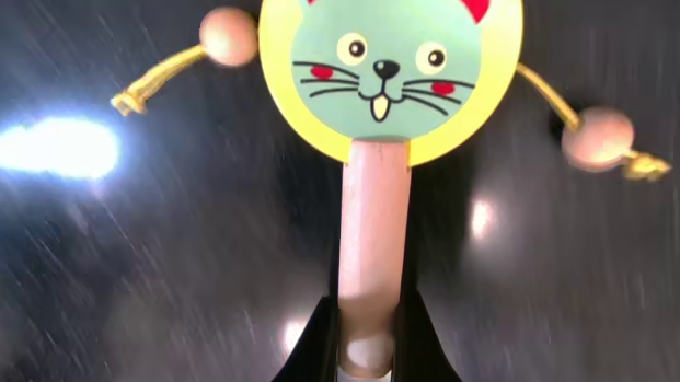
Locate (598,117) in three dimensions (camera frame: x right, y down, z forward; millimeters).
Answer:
(55, -16, 76)

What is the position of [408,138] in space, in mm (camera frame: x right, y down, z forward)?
(14, -11, 75)

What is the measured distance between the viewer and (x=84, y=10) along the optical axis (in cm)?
8.1

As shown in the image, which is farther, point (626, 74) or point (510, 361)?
point (510, 361)

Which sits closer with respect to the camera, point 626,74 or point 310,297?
point 626,74

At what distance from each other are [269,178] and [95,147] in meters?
0.047

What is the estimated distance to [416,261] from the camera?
9.6cm

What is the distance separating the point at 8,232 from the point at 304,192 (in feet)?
0.297

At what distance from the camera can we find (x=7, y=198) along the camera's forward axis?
3.96 inches

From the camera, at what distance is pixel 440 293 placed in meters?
0.099

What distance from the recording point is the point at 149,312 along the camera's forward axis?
11.1cm

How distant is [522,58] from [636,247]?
0.057 meters

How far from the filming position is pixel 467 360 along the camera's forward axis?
0.106 m

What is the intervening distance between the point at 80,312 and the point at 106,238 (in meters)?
0.032

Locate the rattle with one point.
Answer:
(390, 74)

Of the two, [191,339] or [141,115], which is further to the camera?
[191,339]

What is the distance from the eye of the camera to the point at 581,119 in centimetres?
7.8

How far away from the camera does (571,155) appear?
0.080 metres
